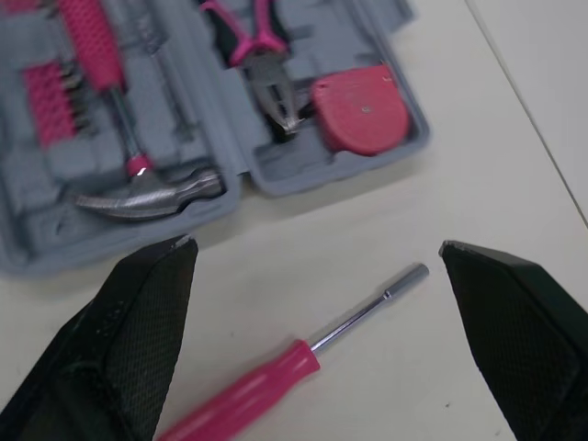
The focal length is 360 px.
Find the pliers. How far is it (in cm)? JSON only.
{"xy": [262, 54], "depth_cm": 21.9}
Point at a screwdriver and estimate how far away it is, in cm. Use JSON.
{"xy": [219, 420], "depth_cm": 17.3}
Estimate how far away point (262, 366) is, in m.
0.192
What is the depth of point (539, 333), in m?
0.063
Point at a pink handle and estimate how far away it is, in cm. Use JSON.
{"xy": [93, 37], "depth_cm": 19.7}
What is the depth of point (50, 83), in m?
0.192
